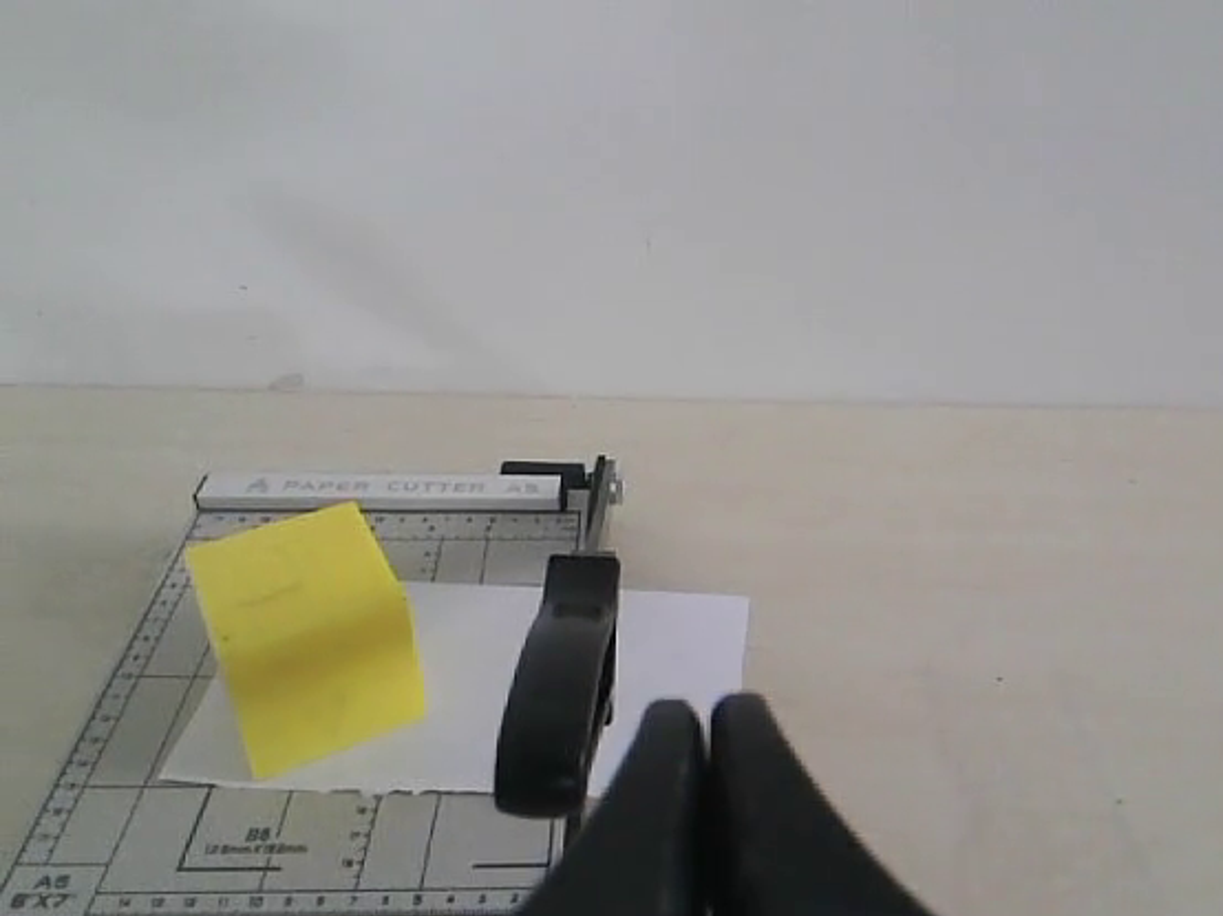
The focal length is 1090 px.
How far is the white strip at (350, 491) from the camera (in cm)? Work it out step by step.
Real span ≈ 16.6 cm
Edge pixels: (199, 490), (559, 493)
Span in the image = √((559 − 199)² + (493 − 490)²) = 360 px
Depth = focal length × real span ÷ span in the image = 1090 × 16.6 ÷ 360 = 50.3 cm
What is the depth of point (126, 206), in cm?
58.9
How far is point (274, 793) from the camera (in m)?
0.377
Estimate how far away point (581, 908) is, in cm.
7.7
